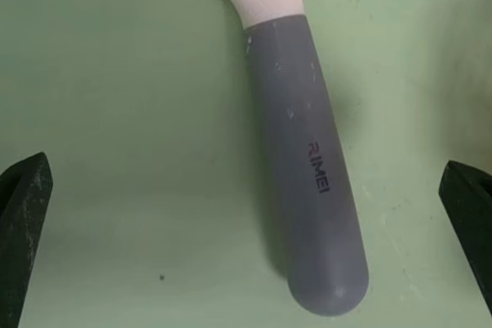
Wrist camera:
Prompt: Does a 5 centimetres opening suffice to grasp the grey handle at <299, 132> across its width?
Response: yes

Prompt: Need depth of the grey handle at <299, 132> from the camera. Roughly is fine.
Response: 6 inches

